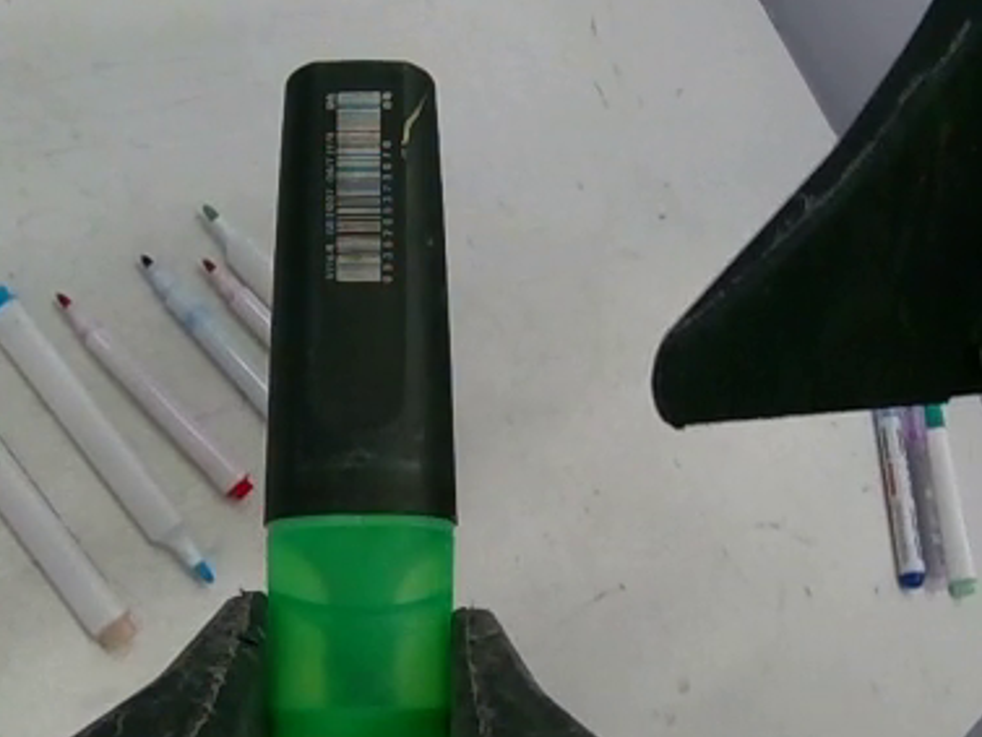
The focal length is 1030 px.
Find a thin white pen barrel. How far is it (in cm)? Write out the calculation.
Position in the image: (160, 407)
Endpoints: (89, 333), (235, 485)
Span in pixels = √((235 − 89)² + (485 − 333)²) = 211 px
Actual span ≈ 6.8 cm
Distance from the camera = focal length × actual span ÷ span in pixels = 1030 × 6.8 ÷ 211 = 33.2 cm
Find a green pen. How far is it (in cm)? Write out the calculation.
Position in the image: (358, 511)
Endpoints: (269, 406), (451, 406)
Span in pixels = 451 − 269 = 182 px
Actual span ≈ 2.6 cm
Distance from the camera = focal length × actual span ÷ span in pixels = 1030 × 2.6 ÷ 182 = 14.7 cm
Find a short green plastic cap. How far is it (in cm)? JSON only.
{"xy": [358, 582], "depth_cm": 14.0}
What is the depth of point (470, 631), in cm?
13.0
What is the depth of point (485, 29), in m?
0.48
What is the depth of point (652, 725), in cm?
40.7
